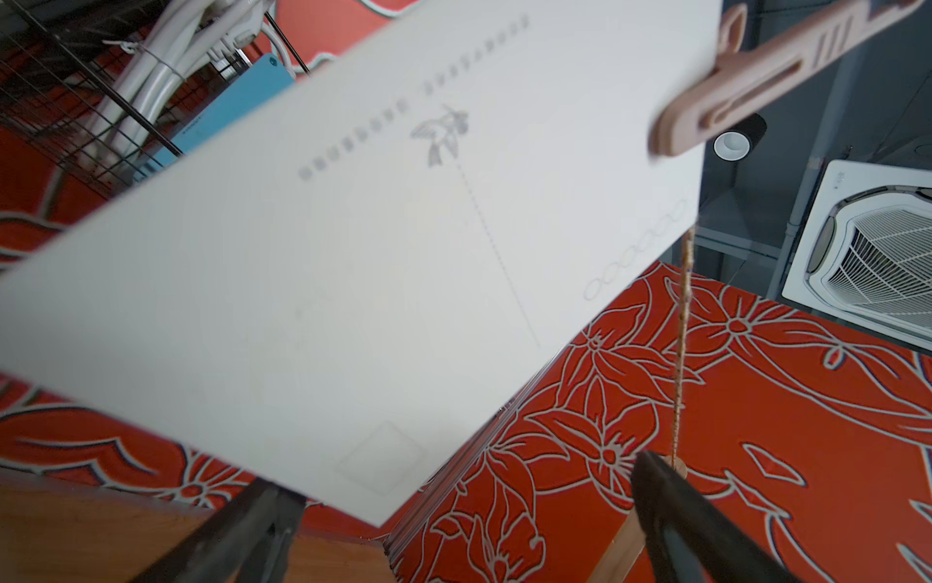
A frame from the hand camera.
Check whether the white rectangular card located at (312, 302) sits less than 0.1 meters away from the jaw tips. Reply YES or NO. YES.
